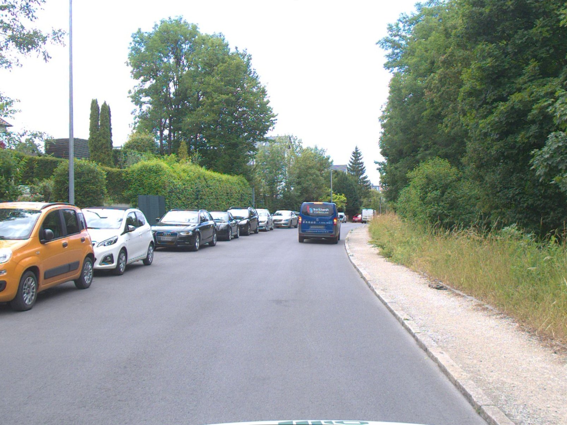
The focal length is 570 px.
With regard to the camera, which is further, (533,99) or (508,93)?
(508,93)

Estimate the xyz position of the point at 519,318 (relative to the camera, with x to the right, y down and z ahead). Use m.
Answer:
(3.03, 1.30, 7.31)

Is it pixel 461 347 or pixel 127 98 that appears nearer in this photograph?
pixel 461 347

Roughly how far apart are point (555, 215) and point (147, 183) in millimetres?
19042

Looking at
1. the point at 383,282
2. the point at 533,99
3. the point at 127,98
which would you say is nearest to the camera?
the point at 383,282

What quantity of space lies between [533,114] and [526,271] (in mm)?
8333

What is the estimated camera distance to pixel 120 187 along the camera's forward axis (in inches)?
1144

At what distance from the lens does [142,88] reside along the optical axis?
164 ft

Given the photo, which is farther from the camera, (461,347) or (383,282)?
(383,282)

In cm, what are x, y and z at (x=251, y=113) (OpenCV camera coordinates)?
(-283, -826, 5030)

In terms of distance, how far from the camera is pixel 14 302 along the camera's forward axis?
326 inches

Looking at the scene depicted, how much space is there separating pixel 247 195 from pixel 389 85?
1449 centimetres

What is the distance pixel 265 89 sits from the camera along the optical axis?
168 feet

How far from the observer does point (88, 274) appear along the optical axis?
10761mm

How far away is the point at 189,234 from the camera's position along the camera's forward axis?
1991 cm

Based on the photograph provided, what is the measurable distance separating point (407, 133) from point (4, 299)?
111 ft

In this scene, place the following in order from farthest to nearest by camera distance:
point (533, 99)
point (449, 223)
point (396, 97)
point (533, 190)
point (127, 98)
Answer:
point (127, 98) > point (396, 97) > point (449, 223) > point (533, 190) > point (533, 99)

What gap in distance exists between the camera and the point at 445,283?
11.1m

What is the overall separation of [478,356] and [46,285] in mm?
6604

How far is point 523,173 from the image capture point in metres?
16.6

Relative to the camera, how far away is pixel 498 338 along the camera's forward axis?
647cm

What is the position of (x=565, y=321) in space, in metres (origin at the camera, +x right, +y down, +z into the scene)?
(3.11, 1.14, 6.26)

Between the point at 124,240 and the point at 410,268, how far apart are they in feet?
22.9
